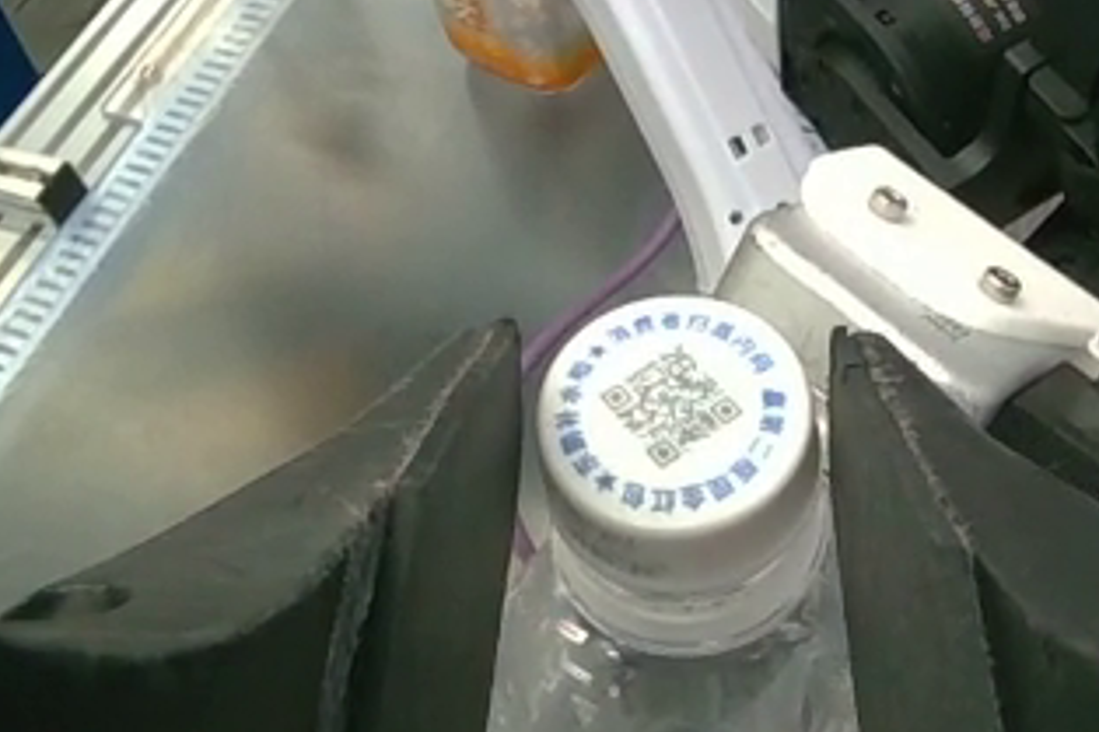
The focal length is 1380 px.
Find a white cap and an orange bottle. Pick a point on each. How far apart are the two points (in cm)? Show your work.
White cap: pixel (677, 408), depth ≈ 13.7 cm
Orange bottle: pixel (516, 22), depth ≈ 76.3 cm
Gap across the image ≈ 15.0 cm
Depth gap = 76.3 - 13.7 = 62.6 cm
Distance = √(gap across the image² + depth gap²) = √(15.0² + 62.6²) = 64.4 cm
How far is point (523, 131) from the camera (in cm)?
79.7
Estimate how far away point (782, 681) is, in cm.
16.2
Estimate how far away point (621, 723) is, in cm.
16.9
